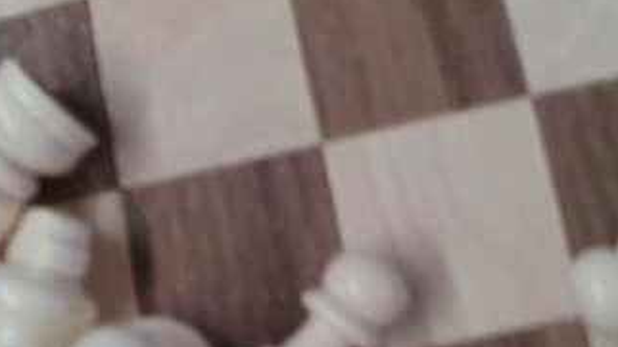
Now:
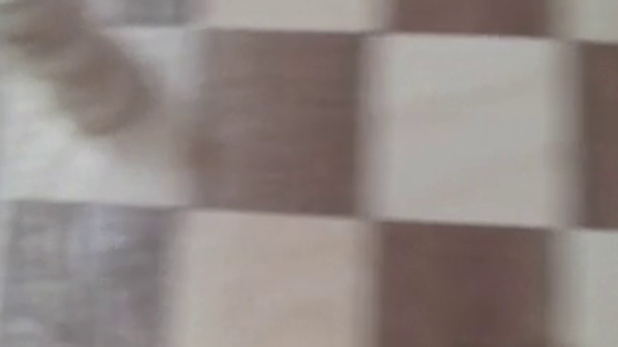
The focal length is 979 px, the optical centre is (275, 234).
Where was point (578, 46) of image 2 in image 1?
out of view
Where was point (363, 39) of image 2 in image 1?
out of view
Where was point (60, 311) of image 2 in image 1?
out of view
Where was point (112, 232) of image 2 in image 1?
out of view
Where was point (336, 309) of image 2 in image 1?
out of view
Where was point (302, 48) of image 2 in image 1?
out of view
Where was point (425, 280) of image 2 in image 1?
out of view
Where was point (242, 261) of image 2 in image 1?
out of view
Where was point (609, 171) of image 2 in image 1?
out of view
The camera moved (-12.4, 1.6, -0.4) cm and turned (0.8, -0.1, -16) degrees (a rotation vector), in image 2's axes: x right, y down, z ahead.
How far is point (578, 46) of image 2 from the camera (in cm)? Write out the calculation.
Same point in image 1: out of view, so can't triangulate
Depth ≈ 15.1 cm
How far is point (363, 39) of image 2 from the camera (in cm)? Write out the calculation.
Same point in image 1: out of view, so can't triangulate
Depth ≈ 15.6 cm
